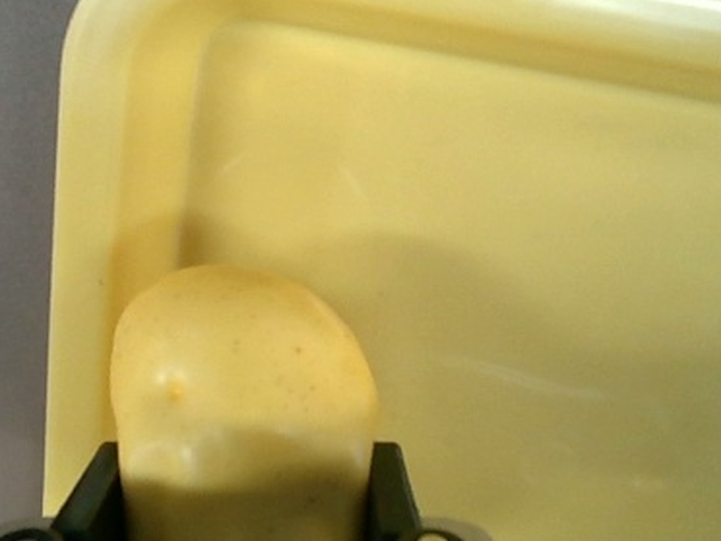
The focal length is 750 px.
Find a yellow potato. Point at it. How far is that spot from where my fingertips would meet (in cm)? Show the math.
Where the fingertips would meet: at (249, 515), depth ≈ 16.4 cm
Yellow potato: at (245, 390), depth ≈ 13.6 cm
Ahead = object depth - fingertip depth = 13.6 - 16.4 = -2.8 cm
Right of the fingertips ≈ 0.1 cm
Down from the fingertips ≈ -3.3 cm
Straight-line distance = √(ahead² + right² + down²) = √((-2.8)² + 0.1² + (-3.3)²) = 4.3 cm
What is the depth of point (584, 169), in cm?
18.3
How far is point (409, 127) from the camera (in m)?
0.184
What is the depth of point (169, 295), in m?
0.150
